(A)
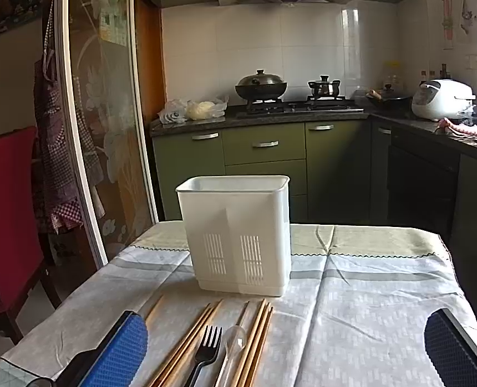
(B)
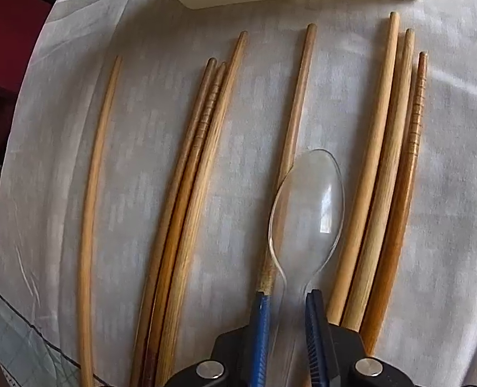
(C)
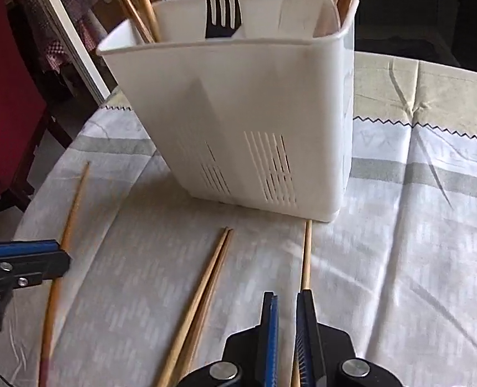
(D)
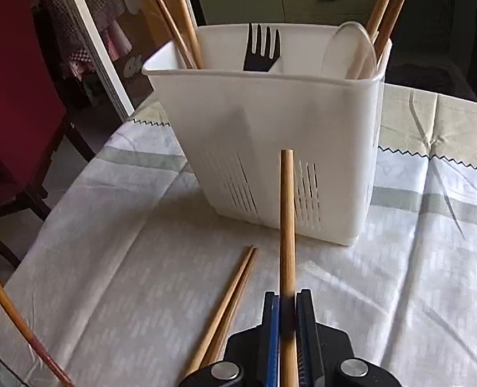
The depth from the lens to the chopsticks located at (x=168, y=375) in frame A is 0.34 m.
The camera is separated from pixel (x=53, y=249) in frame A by 2.11 m.
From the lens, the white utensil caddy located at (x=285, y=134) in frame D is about 0.19 m away.
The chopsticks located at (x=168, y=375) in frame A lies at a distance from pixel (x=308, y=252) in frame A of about 0.32 m.
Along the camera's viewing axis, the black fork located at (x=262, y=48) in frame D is 0.22 m out.
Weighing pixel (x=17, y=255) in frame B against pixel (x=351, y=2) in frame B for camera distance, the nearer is pixel (x=351, y=2) in frame B.
